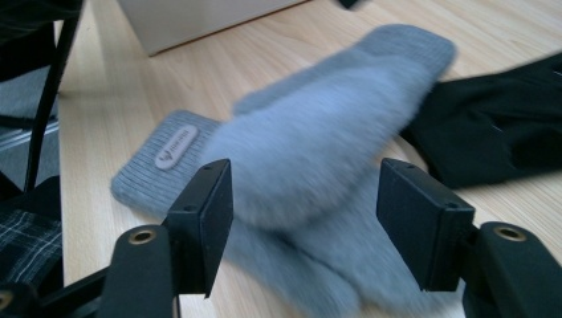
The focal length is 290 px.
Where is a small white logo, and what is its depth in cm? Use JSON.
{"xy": [168, 155], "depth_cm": 19.0}
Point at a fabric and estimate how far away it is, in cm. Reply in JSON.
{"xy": [484, 129], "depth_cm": 20.0}
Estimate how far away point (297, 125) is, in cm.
17.2
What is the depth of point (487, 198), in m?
0.19
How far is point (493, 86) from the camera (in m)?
0.22
